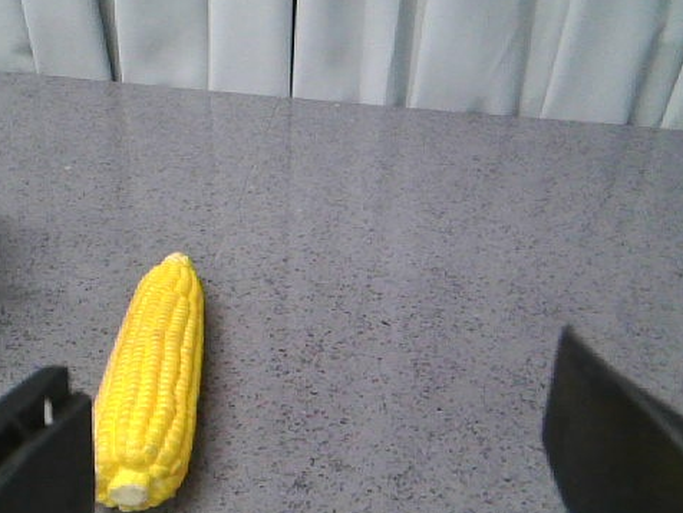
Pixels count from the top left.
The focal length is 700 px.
viewer distance to the corn at (151, 377) (metres) = 0.34
closer one (the surface at (347, 339), the surface at (484, 43)) = surface at (347, 339)
the surface at (560, 247) camera range (metres) = 0.55
nearest pick (the surface at (494, 49), the surface at (435, 427)) = surface at (435, 427)
spatial distance the corn at (151, 377) to the surface at (286, 503) (metres) = 0.09
camera depth of the surface at (406, 128) (metres) = 0.71
the surface at (286, 503) distance from viewpoint (metres) = 0.35
distance between the surface at (347, 339) and the surface at (484, 43) (metres) = 0.40
